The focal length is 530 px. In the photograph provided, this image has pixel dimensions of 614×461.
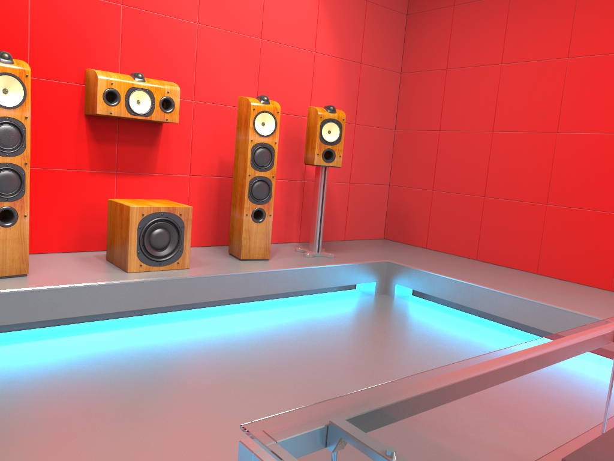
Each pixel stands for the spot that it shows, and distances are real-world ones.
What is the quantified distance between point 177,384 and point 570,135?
301cm

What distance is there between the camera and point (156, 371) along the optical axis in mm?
2227

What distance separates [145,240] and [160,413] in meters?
1.20

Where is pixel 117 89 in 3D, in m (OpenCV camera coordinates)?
(-1.08, -0.80, 3.03)

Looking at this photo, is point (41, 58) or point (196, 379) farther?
point (41, 58)

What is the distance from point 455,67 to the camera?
431 centimetres

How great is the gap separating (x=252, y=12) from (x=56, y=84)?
1.44 m

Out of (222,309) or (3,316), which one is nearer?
(3,316)

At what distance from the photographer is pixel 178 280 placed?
9.29 ft

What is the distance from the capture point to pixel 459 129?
429 centimetres

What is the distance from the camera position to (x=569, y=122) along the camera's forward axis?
3600 millimetres

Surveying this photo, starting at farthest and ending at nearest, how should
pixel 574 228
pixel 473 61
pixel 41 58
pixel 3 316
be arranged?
pixel 473 61
pixel 574 228
pixel 41 58
pixel 3 316

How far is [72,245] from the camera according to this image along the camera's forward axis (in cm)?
323

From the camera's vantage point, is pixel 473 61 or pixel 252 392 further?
pixel 473 61

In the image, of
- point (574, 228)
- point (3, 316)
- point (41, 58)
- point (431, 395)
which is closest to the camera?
point (431, 395)

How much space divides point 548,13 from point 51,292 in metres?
3.60

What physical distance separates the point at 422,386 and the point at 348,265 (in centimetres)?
301

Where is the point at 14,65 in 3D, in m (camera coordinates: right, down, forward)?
(-1.34, -0.75, 2.43)

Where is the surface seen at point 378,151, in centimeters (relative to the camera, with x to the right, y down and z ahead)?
(63, -70, 473)

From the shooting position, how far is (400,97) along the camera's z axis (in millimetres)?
4759

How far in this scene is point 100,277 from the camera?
2711 mm

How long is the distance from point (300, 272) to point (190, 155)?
43.8 inches

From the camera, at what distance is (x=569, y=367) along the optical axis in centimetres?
71
